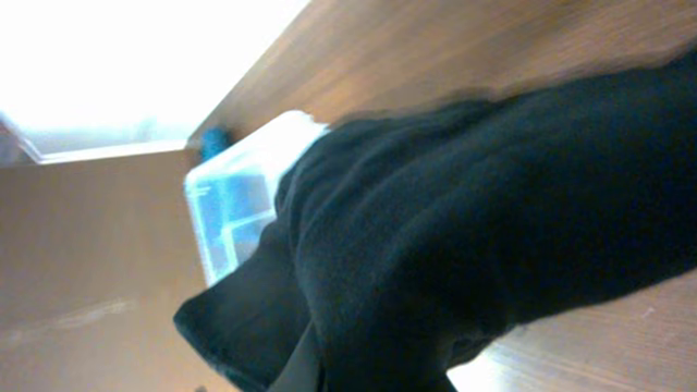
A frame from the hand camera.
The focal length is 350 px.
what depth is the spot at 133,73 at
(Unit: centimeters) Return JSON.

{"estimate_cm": 56.3}

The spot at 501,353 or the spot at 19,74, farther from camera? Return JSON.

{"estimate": "spot at 19,74"}

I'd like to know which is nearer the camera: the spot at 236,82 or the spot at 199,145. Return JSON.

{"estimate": "spot at 236,82"}

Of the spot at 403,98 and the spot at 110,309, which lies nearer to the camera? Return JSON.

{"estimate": "spot at 403,98"}

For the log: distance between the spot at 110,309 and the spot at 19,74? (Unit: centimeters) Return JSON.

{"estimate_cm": 65.2}

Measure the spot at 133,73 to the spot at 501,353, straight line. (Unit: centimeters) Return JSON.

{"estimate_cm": 63.6}

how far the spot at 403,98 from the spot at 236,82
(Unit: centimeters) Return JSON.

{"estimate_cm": 45.2}

